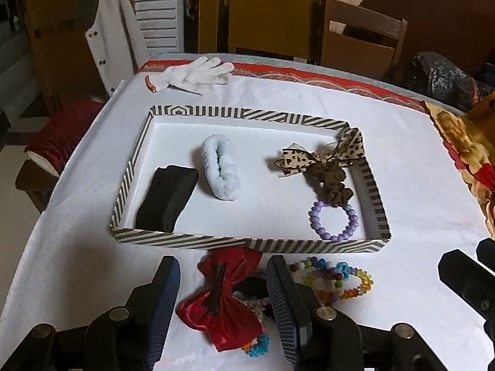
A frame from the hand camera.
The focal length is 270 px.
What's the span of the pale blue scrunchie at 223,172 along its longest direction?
8.9 cm

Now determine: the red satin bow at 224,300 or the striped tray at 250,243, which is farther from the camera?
The striped tray

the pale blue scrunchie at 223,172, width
4.0 cm

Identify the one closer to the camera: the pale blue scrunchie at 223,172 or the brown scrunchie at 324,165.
The pale blue scrunchie

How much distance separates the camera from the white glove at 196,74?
52.9 cm

